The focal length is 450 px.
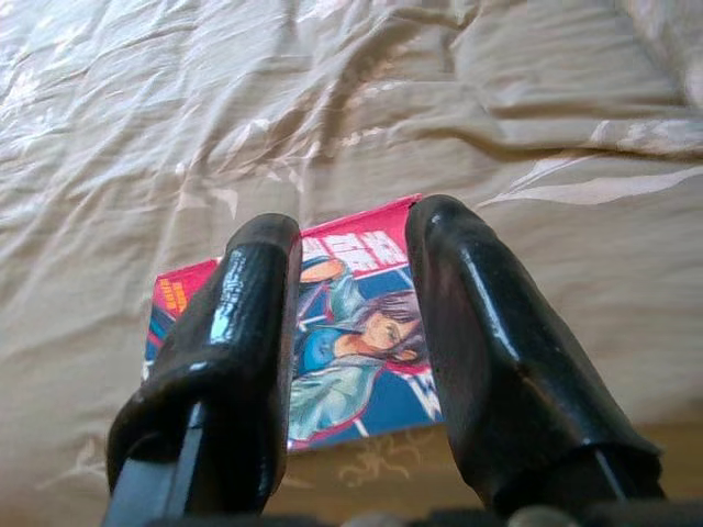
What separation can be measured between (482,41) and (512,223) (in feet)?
0.594

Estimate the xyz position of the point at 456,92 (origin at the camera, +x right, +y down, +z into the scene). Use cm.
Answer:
(8.4, -13.0, 33.6)

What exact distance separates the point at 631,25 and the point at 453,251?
13.50 inches

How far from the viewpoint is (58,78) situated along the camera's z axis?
21.79 inches

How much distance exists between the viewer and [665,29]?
261 mm

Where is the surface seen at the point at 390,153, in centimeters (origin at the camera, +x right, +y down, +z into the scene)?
(3.2, -8.1, 32.8)

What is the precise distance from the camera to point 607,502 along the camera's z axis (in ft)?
0.184

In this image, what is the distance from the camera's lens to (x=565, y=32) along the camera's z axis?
12.95 inches

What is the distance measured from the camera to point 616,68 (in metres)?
0.295

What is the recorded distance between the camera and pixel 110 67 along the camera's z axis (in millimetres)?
526

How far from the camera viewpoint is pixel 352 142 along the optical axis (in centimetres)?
34.5

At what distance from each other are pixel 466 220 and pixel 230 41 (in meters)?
0.478

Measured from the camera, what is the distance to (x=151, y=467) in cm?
6.4

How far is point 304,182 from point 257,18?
256 mm

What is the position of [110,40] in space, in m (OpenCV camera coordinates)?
(-0.306, -0.285, 0.559)

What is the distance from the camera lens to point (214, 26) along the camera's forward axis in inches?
19.48

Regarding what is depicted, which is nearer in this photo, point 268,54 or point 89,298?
point 89,298

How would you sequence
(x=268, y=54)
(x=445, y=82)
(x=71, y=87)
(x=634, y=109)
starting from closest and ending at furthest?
1. (x=634, y=109)
2. (x=445, y=82)
3. (x=268, y=54)
4. (x=71, y=87)

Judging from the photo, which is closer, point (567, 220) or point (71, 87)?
point (567, 220)

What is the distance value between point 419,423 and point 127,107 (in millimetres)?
449

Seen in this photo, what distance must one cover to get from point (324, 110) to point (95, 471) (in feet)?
1.039

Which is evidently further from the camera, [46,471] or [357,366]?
[46,471]

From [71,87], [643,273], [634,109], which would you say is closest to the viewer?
[643,273]
